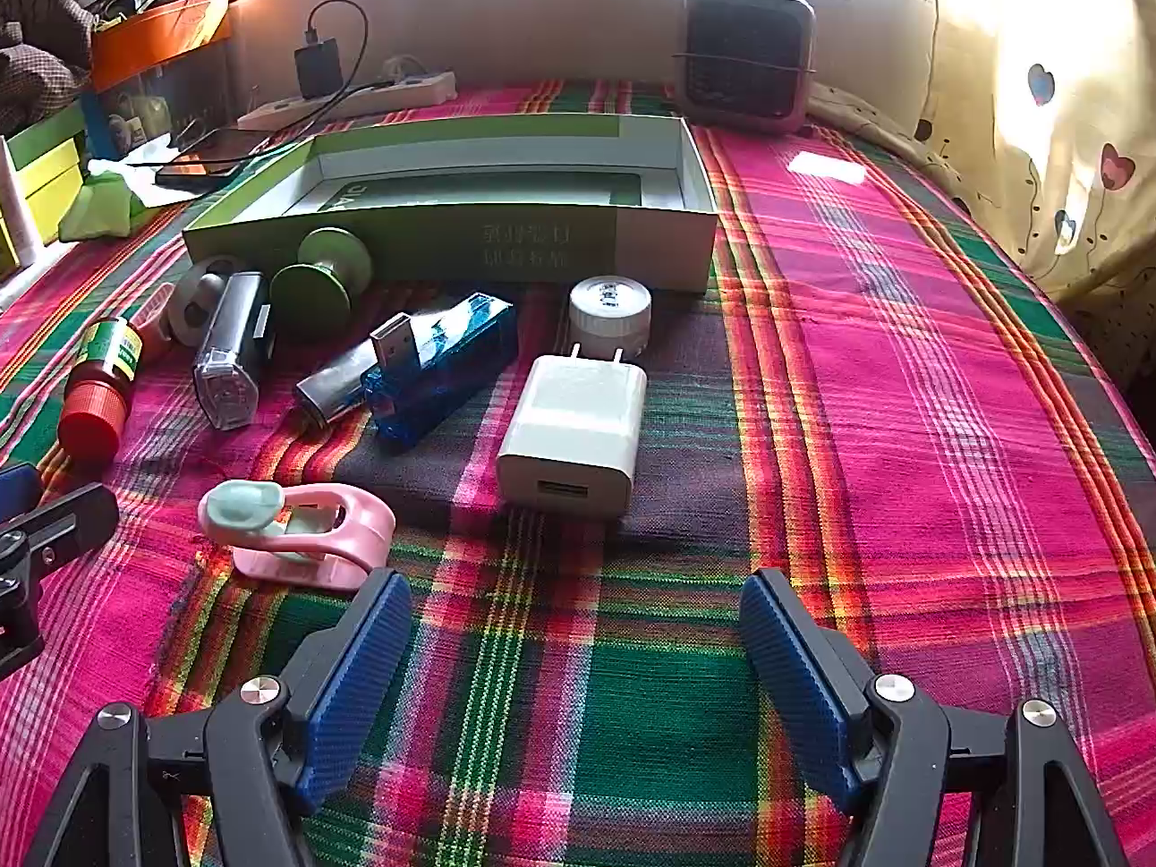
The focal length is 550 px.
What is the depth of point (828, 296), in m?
0.211
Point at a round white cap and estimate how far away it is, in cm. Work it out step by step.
Position in the image: (607, 306)
Edge pixels: (569, 317), (650, 317)
Size in the image = 650 - 569 = 81 px
Real size ≈ 2.6 cm
Distance from the camera = focal length · real size / size in the image = 550 · 2.6 / 81 = 17.7 cm
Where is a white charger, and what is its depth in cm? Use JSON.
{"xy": [572, 439], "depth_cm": 13.0}
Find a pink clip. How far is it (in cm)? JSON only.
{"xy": [362, 548], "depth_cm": 11.2}
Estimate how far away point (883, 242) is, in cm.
25.6
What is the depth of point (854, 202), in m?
0.295
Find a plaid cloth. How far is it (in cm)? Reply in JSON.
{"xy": [576, 803], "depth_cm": 9.0}
